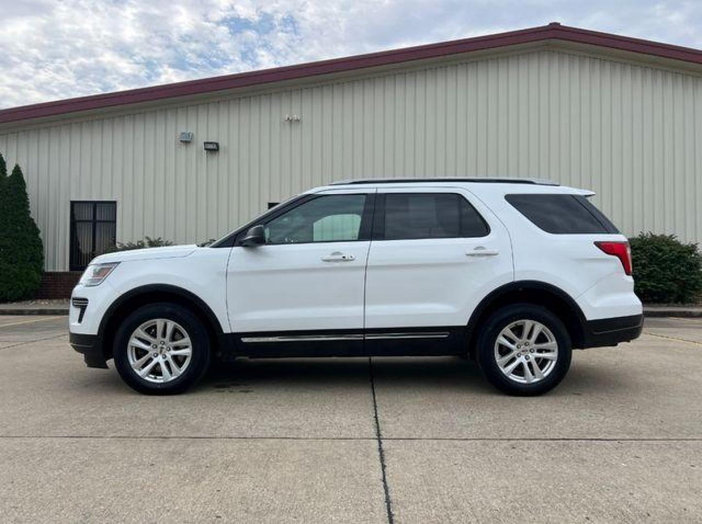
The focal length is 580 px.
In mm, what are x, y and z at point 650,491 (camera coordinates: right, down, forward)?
(1670, 1280, 3252)

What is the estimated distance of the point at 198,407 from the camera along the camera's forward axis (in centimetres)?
492

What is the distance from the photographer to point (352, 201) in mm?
5430

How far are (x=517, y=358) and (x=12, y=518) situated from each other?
392 centimetres

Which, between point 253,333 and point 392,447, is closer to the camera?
point 392,447

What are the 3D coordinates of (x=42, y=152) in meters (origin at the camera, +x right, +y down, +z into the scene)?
(-8.36, -2.98, 15.79)

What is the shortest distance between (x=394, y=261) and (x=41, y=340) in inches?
255

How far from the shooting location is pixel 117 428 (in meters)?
4.37

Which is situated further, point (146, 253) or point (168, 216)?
point (168, 216)

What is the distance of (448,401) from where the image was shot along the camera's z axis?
5.10 meters

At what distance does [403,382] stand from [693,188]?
13.1 metres

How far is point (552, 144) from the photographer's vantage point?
603 inches

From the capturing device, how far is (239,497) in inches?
126

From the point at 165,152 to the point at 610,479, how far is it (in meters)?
14.5

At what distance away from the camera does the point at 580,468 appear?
357cm

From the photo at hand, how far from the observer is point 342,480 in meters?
3.41

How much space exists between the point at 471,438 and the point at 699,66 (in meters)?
14.9

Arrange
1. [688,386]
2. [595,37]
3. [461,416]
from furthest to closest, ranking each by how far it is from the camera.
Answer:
1. [595,37]
2. [688,386]
3. [461,416]

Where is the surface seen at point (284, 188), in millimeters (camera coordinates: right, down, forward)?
(-1765, -1946, 15523)

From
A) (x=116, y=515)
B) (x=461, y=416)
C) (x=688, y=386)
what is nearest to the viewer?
(x=116, y=515)

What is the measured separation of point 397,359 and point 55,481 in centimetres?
434

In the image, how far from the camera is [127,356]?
5.22 meters

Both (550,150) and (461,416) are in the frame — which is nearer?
(461,416)
